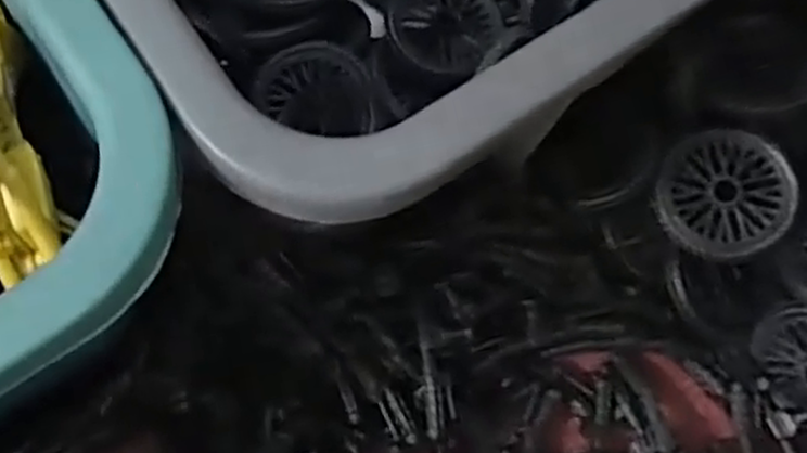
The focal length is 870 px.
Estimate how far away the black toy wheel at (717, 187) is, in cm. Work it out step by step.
Edges: (653, 195), (799, 195)
Real size ~ 4.3 cm
Size in the image = 799 - 653 = 146 px
Distance from the camera = focal length * real size / size in the image = 870 * 4.3 / 146 = 25.6 cm
